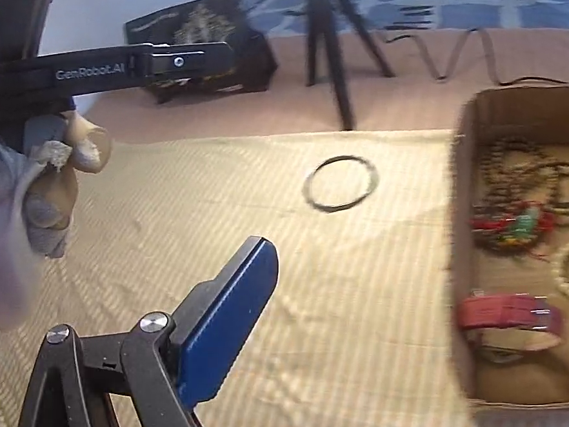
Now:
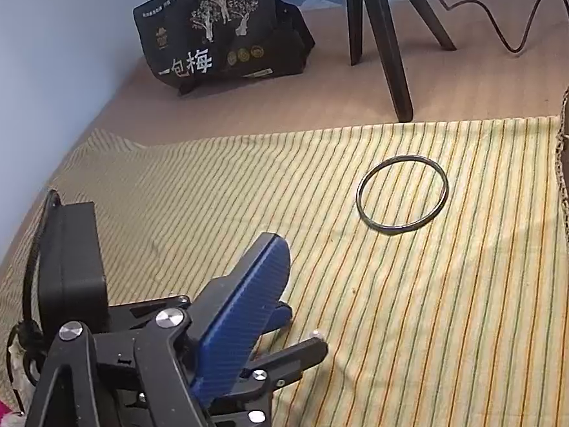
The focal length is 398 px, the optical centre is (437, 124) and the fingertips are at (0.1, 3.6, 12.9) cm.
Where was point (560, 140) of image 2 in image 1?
[454, 142]
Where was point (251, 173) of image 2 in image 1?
[221, 166]
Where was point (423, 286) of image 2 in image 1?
[351, 247]
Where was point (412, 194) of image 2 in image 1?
[347, 183]
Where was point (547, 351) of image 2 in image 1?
[442, 296]
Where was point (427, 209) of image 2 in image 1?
[358, 194]
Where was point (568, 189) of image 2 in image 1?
[459, 178]
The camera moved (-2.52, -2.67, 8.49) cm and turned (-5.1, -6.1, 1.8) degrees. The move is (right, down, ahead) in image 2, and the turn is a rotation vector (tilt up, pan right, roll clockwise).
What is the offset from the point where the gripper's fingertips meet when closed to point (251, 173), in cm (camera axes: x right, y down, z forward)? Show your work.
Same point in image 1: (221, 166)
Lens distortion: too large to triangulate
Estimated depth: about 33.3 cm
Right of the camera: about -17.0 cm
Down from the camera: about 4.4 cm
Offset = (right, down, depth) - fingertips = (-17.0, 4.4, 33.3) - (0.1, 3.6, 12.9) = (-17.1, 0.8, 20.4) cm
Between the fingers? no
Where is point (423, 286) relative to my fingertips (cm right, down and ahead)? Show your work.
Same point in image 1: (351, 247)
Lens distortion: small
Corrected for the turn = (351, 247) rotated by (5.1, 6.1, -1.8) degrees = (399, 209)
Disparity in y = 209 - 286 = -77 px
Pixels from centre = 209 - 124 = 85 px
Depth = (focal length * move down - pixels from centre * move ahead) / disparity = (398 * (-2.67) - 85 * 8.49) / (-77) = (-1062.66 - 721.65) / (-77) = -1784.31 / (-77) = 23.2 cm
Right of the camera: about -0.9 cm
Down from the camera: about 9.9 cm
Offset = (right, down, depth) - fingertips = (-0.9, 9.9, 23.2) - (0.1, 3.6, 12.9) = (-1.0, 6.3, 10.3) cm
Between the fingers? no
